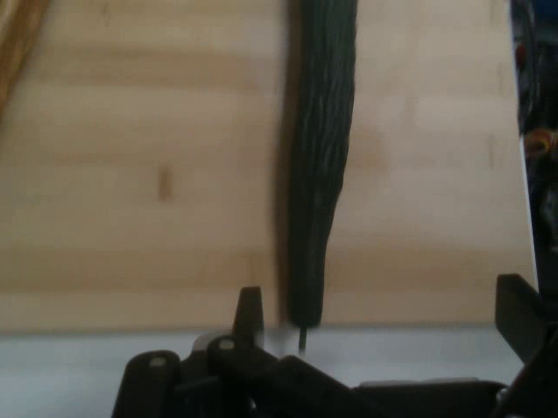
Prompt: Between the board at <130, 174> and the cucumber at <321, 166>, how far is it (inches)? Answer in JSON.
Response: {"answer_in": 4.4}

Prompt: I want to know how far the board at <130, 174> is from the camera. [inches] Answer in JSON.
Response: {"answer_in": 12.2}

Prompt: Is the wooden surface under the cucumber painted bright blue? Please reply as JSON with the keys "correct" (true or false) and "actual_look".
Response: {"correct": false, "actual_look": "light tan wood with visible grain"}

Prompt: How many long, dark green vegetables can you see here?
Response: There is one long, dark green vegetable.

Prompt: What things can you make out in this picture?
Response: I can see a cucumber, a light wooden board, part of a brown object at the top left, black gripper parts along the bottom, and some dark clutter at the right edge.

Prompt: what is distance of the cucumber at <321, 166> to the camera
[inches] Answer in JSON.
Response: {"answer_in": 12.1}

